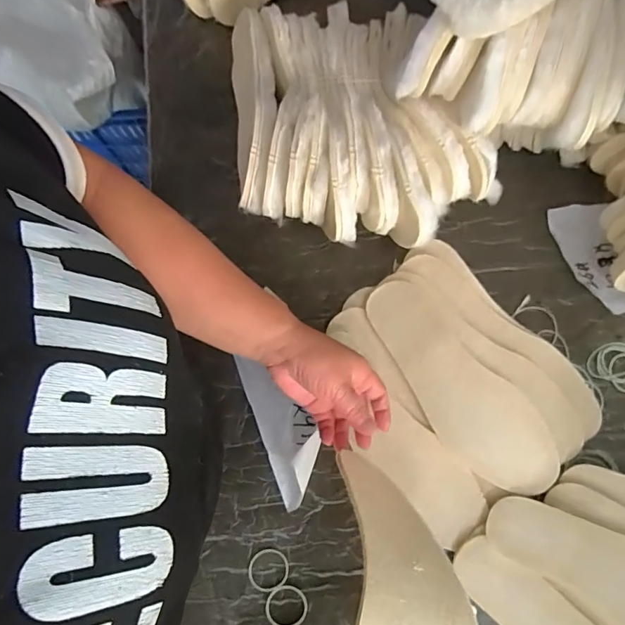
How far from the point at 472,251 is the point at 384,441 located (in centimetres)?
25.4

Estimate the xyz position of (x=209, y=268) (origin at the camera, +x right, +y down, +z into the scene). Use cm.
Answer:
(-8.6, -3.4, 41.7)

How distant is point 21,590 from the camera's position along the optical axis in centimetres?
18.4

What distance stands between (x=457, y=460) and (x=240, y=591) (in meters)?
0.265

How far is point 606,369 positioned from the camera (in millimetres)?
498

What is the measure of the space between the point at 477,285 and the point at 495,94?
183 mm

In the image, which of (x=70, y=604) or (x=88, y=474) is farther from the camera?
(x=88, y=474)

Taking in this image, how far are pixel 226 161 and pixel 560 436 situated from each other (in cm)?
51.1

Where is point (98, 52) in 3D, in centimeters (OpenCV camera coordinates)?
(-29.4, -35.4, 73.8)

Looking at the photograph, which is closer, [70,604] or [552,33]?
[70,604]

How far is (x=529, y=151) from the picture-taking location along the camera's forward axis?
1.904 ft

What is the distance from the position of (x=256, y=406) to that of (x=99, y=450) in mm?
294

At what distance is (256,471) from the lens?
500mm

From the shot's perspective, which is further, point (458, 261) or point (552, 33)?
point (458, 261)

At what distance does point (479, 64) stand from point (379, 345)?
28.4cm

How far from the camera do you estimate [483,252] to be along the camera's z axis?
0.565m

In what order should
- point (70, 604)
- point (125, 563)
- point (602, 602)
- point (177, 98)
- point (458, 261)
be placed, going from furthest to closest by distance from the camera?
point (177, 98) > point (458, 261) > point (602, 602) > point (125, 563) > point (70, 604)

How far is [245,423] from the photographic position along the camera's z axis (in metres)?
0.519

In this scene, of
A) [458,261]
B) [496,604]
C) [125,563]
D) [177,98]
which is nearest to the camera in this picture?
[125,563]

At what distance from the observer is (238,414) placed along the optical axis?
0.521 metres

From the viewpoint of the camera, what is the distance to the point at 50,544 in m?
0.200

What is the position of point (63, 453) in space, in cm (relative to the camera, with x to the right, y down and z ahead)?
(-11.5, 6.7, 21.8)

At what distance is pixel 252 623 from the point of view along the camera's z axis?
0.441 meters
